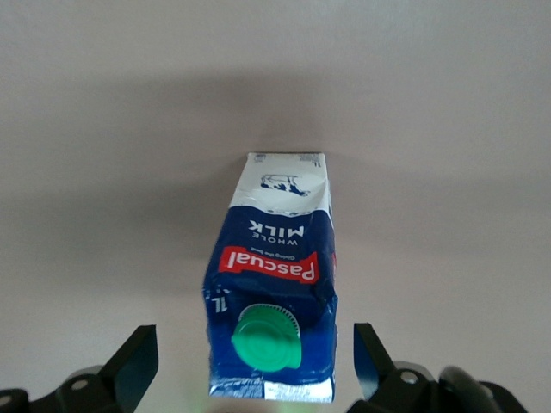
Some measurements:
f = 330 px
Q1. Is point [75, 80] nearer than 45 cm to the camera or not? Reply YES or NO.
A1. YES

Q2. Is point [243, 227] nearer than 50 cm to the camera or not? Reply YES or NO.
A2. YES

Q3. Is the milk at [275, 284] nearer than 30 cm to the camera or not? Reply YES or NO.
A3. YES

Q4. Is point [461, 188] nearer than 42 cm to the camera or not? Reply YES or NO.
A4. YES

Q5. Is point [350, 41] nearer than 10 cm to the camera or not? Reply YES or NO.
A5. NO

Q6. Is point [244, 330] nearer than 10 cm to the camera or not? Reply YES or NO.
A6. NO

